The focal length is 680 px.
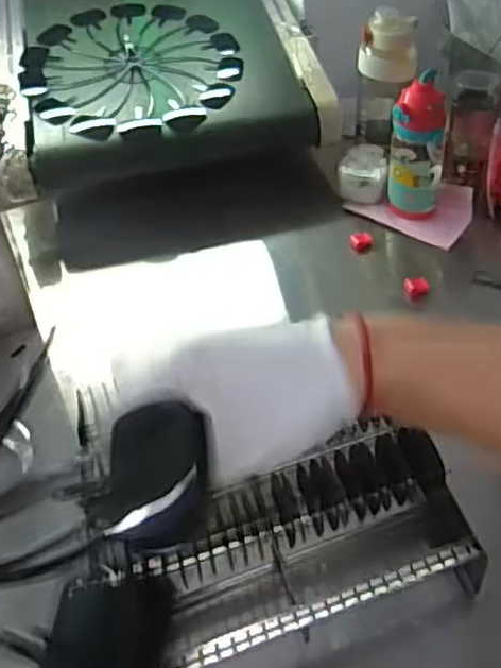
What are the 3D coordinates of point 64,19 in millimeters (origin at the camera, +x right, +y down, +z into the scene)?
(-301, -505, 1048)

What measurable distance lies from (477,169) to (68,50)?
25.68 inches

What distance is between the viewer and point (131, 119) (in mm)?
945

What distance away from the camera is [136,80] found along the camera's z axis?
0.989m

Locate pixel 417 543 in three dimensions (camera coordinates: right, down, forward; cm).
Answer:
(16.7, 19.7, 71.6)

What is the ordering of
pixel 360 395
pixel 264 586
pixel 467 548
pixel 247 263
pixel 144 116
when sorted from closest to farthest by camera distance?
1. pixel 360 395
2. pixel 467 548
3. pixel 264 586
4. pixel 144 116
5. pixel 247 263

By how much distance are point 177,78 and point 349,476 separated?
2.160 ft

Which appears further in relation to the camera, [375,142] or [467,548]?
[375,142]

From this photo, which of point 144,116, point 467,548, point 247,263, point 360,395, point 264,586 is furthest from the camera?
point 247,263

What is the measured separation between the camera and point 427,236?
3.144 ft

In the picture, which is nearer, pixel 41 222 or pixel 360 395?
pixel 360 395

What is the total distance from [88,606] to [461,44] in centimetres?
94.6

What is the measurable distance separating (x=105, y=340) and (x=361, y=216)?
432mm

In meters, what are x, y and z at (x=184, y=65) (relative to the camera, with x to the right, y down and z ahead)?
(-0.104, -0.418, 1.014)

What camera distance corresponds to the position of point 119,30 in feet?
3.431

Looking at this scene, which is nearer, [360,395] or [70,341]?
[360,395]

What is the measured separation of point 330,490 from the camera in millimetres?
626

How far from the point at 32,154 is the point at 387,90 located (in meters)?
0.515

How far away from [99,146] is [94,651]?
0.781m

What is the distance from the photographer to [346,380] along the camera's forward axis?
32.0cm

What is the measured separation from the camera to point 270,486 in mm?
625

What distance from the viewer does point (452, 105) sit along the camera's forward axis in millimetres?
906

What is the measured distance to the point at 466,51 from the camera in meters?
0.956
